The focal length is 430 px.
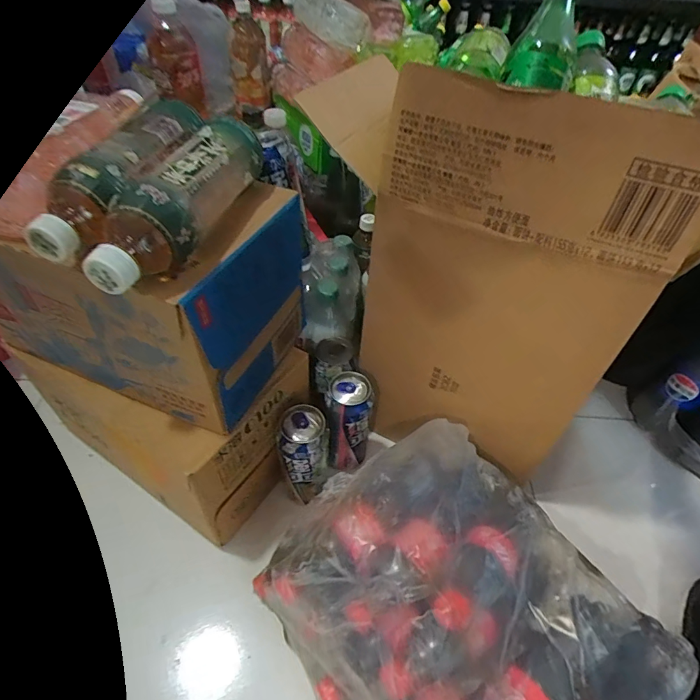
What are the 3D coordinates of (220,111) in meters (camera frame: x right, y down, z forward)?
(-0.292, -0.536, 0.966)

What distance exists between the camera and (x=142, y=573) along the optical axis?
83.0 cm

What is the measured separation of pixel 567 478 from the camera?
2.174ft

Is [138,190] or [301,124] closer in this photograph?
[138,190]

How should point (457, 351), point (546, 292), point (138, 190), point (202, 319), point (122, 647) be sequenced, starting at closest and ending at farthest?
point (138, 190) < point (202, 319) < point (546, 292) < point (457, 351) < point (122, 647)

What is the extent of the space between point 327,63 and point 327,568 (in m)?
0.880

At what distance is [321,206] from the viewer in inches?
33.79

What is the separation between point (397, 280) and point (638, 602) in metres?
0.539

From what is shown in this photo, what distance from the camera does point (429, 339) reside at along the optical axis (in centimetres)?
50.8

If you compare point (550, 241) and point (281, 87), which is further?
point (281, 87)

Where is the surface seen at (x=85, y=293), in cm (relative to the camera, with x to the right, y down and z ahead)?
(-22.3, -4.8, 36.2)

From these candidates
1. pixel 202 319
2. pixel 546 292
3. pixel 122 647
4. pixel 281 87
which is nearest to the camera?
pixel 202 319

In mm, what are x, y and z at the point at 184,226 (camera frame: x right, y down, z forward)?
(-120, -89, 311)

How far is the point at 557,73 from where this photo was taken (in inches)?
14.32

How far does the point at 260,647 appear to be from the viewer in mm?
885

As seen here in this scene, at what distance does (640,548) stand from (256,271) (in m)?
0.643

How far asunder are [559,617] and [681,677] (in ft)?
0.356

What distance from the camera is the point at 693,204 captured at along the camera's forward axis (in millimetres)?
310

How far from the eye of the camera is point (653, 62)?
1355 mm

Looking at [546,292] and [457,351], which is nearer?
[546,292]

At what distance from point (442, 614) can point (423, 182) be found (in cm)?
38.3

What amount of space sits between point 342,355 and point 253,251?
24.2 cm

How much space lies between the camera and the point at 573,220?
345 millimetres
